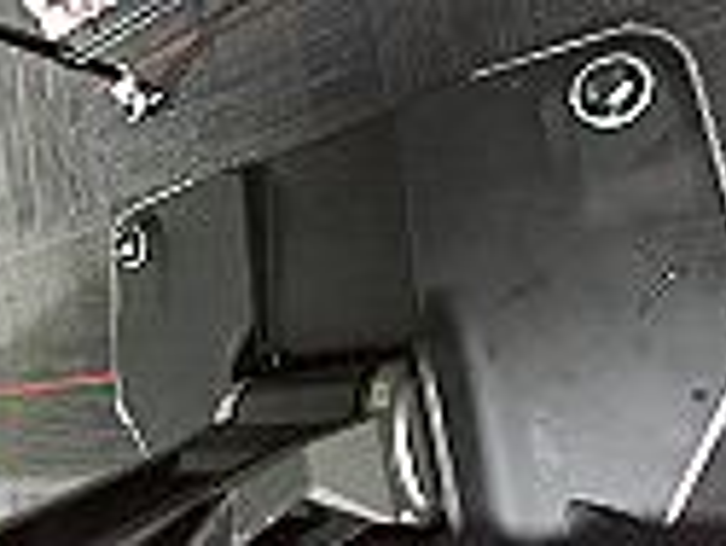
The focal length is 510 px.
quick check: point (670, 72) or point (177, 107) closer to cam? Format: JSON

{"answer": "point (670, 72)"}

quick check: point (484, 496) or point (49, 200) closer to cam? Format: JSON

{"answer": "point (484, 496)"}

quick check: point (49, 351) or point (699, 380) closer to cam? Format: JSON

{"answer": "point (699, 380)"}

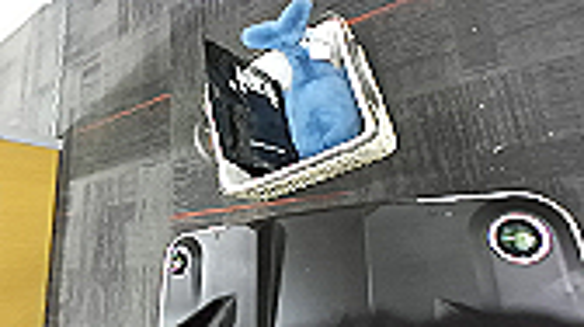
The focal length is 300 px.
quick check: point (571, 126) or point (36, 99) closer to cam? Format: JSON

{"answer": "point (571, 126)"}

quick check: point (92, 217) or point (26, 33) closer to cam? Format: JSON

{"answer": "point (92, 217)"}

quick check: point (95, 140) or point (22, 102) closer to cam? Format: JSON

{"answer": "point (95, 140)"}

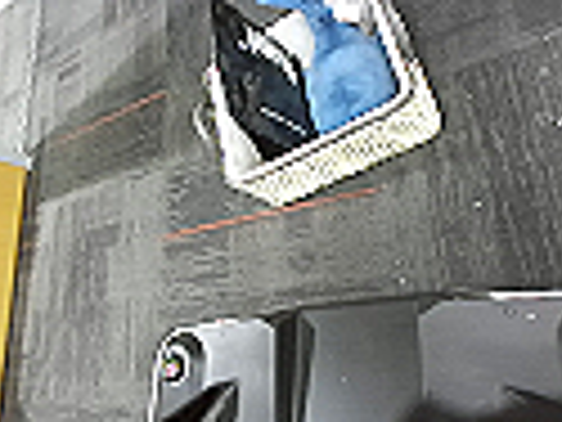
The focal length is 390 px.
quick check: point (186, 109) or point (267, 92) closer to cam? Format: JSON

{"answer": "point (267, 92)"}

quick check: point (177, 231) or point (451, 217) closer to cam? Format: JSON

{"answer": "point (451, 217)"}

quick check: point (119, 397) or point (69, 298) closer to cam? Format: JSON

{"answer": "point (119, 397)"}

